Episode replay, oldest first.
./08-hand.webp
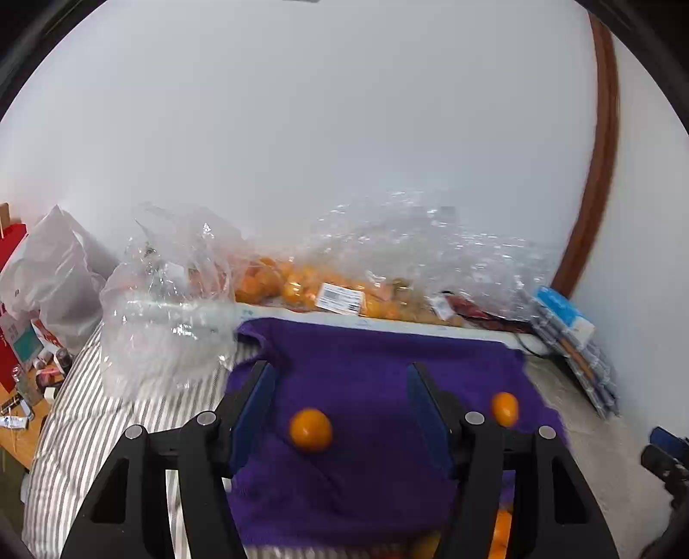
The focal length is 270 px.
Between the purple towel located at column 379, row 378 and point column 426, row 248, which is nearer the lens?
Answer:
purple towel located at column 379, row 378
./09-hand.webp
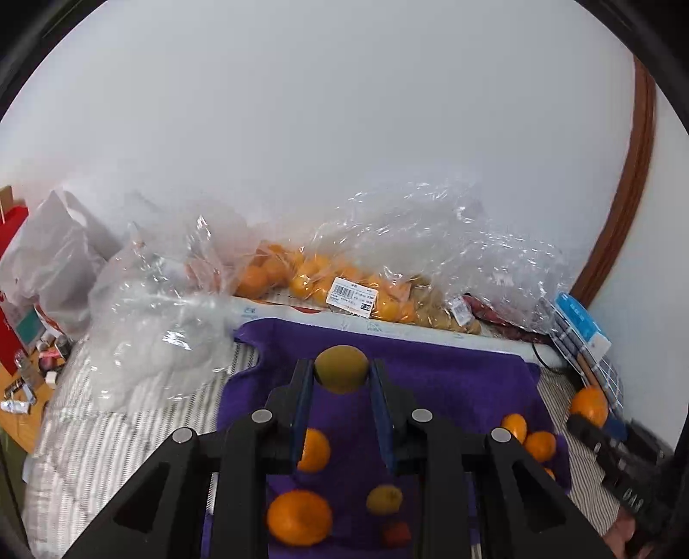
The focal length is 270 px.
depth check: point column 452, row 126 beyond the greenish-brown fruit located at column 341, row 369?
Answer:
yes
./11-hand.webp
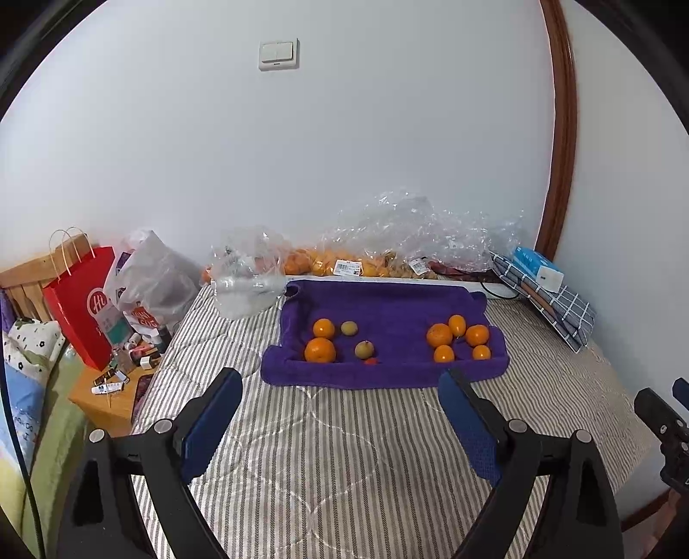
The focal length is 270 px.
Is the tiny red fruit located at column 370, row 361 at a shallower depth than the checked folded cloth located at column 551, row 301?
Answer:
yes
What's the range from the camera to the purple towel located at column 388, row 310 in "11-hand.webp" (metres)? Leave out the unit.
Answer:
0.476
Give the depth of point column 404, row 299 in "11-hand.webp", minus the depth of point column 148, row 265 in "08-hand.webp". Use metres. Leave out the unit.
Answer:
0.283
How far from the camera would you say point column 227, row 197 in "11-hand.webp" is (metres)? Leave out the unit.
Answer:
0.552
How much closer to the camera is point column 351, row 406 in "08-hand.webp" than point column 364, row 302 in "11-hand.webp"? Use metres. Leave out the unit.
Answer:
0.255
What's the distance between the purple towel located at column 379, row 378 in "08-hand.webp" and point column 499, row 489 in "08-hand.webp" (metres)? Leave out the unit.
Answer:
0.235
